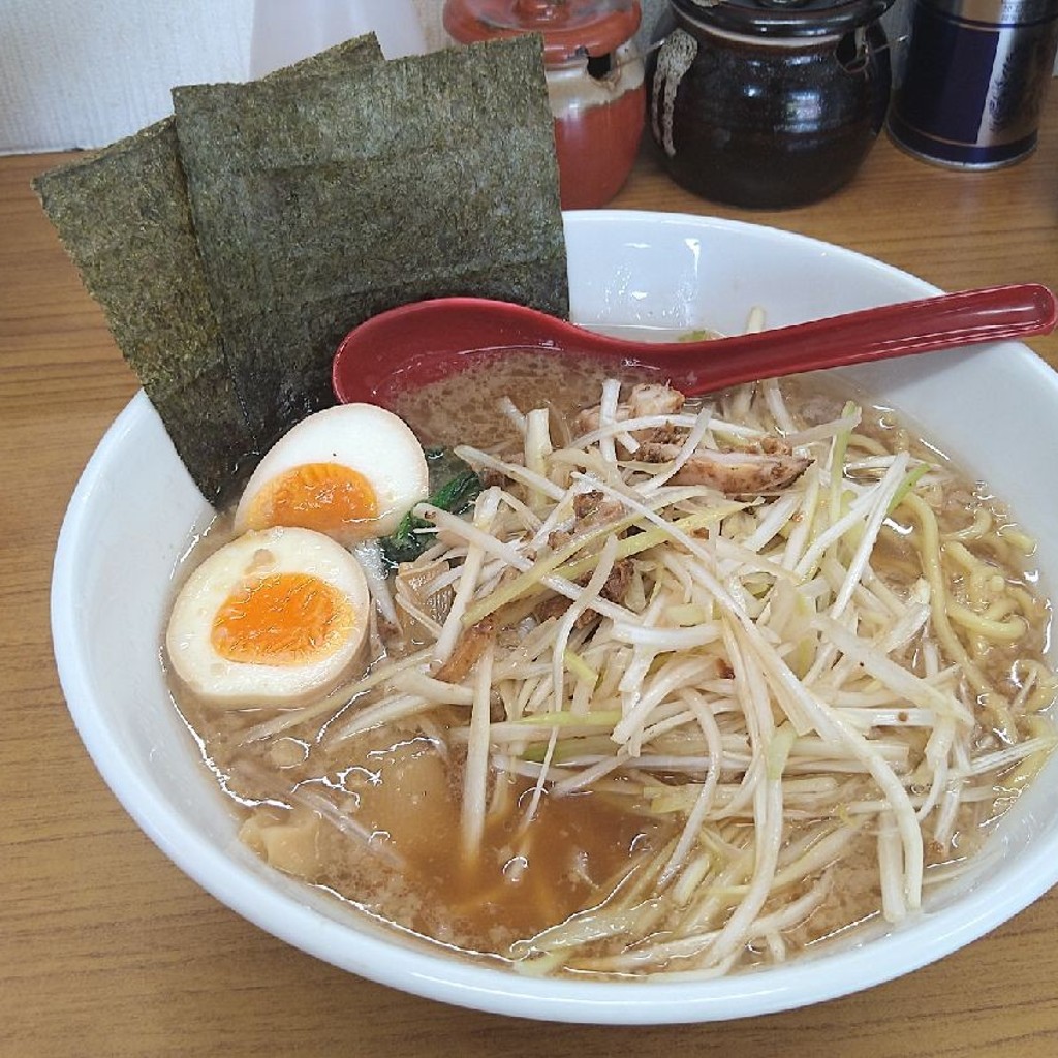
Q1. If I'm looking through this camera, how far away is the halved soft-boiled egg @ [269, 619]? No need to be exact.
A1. 15 inches.

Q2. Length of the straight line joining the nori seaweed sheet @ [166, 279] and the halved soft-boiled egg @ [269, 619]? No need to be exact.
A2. 3 inches.

